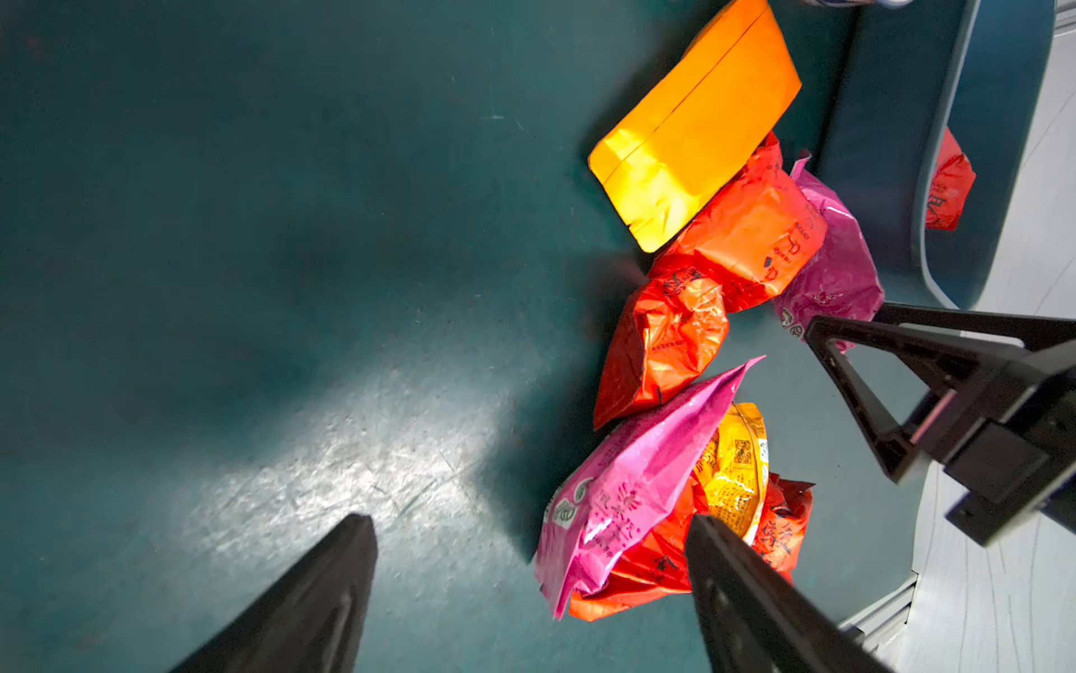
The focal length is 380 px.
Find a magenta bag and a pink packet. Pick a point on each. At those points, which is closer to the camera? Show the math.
Magenta bag: at (835, 286), depth: about 21.4 cm
Pink packet: at (618, 496), depth: about 15.0 cm
Compare the depths: 15.0 < 21.4
Closer to the camera: pink packet
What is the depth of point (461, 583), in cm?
16.8
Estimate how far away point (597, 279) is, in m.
0.181
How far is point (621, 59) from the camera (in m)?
0.170
